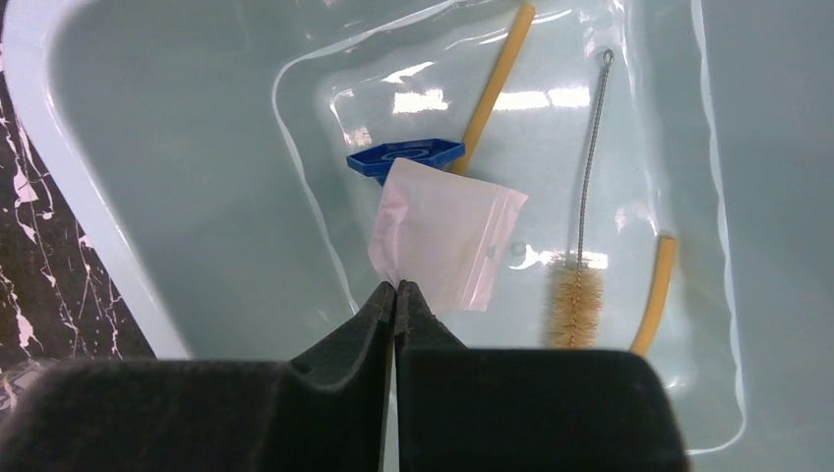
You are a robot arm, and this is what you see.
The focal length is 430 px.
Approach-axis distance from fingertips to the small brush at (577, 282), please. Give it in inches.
2.1 in.
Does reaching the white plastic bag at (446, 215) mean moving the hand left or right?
Right.
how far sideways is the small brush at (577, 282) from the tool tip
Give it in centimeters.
Right: 10.0 cm.
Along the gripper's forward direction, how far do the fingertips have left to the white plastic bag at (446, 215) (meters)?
0.029 m.
